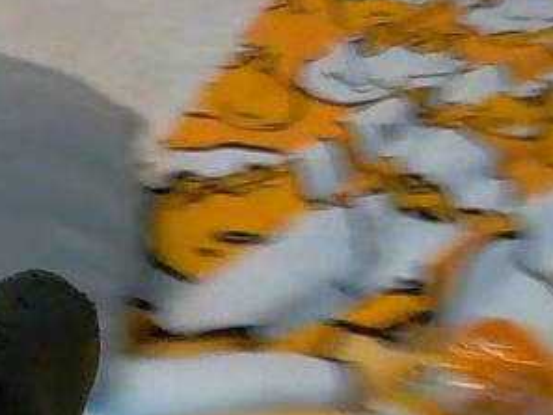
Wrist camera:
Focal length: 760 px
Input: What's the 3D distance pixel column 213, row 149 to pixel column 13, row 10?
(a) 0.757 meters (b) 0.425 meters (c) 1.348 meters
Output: (b)
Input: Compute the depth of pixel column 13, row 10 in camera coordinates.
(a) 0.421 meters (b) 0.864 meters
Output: (b)
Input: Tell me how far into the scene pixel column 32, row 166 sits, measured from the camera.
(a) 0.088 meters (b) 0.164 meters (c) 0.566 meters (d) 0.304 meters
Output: (d)
